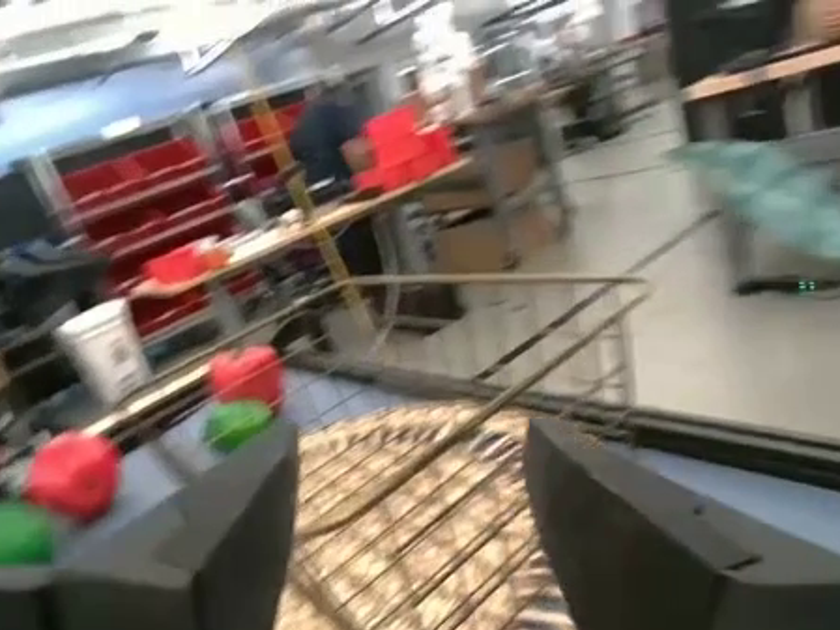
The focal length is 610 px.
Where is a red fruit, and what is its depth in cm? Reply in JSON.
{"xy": [73, 483], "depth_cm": 52.5}
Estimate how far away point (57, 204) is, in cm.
372.7
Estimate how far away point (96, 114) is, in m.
4.444
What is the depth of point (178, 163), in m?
4.013
